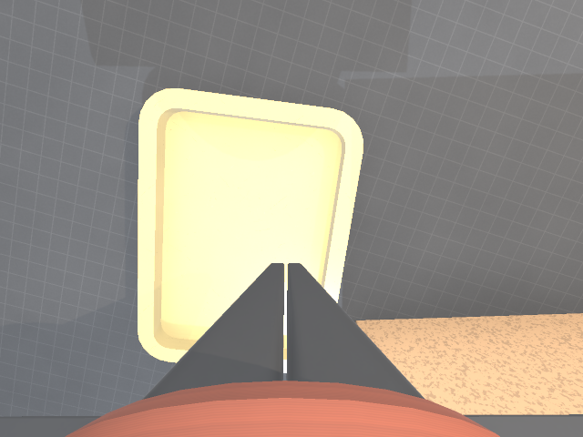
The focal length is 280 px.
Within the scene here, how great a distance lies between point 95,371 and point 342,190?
0.167m

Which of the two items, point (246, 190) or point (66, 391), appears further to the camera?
point (66, 391)

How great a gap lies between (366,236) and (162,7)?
0.448 feet

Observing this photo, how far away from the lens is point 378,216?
0.450ft

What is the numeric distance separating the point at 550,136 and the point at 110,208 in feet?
0.698

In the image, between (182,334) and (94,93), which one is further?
(182,334)

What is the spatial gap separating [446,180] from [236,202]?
10.2 cm

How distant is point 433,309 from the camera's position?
14.8 centimetres

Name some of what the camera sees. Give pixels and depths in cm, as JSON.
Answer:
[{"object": "tray", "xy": [235, 205], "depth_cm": 13.2}]

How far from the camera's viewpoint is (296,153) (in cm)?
12.7

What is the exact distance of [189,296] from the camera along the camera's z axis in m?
0.142

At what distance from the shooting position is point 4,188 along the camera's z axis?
132 millimetres

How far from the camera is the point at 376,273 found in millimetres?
144

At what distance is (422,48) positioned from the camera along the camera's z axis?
0.122m

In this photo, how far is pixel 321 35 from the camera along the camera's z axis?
120mm

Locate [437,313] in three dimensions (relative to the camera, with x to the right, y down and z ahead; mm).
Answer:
(79, 51, 149)

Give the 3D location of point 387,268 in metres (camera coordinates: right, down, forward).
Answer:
(0.050, 0.026, 0.143)

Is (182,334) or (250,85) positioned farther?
(182,334)
